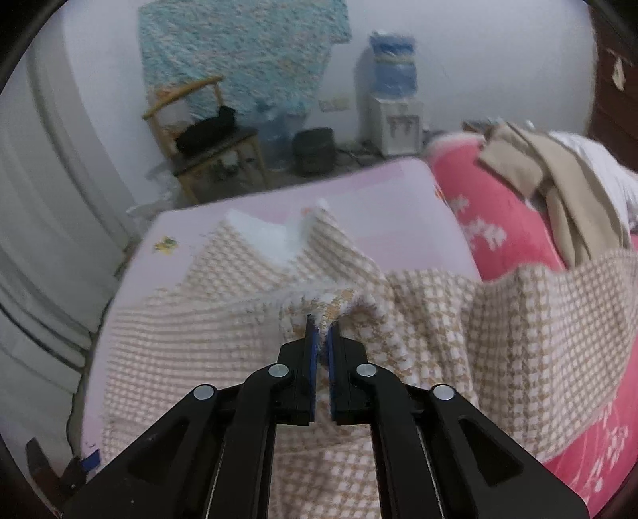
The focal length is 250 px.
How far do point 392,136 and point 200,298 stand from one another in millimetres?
1367

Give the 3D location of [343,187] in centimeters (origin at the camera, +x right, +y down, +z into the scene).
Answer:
(2.8, -11.4, 36.1)

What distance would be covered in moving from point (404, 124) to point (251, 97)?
3.060 ft

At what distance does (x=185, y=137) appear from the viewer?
2.692 ft

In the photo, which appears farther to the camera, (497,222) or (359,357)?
(497,222)

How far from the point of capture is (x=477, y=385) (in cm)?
15.3

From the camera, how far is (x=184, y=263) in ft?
1.085

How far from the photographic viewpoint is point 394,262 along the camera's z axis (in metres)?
0.250

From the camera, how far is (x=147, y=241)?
0.384 m

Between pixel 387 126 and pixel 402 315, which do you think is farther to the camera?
pixel 387 126

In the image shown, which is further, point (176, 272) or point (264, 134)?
point (264, 134)

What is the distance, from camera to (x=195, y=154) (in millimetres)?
829

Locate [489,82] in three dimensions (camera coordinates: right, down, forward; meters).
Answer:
(1.029, -1.129, 0.953)

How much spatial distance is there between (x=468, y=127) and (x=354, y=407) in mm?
819

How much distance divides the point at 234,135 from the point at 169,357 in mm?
950

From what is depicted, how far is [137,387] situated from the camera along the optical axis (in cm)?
18.6

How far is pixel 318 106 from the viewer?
1.304m

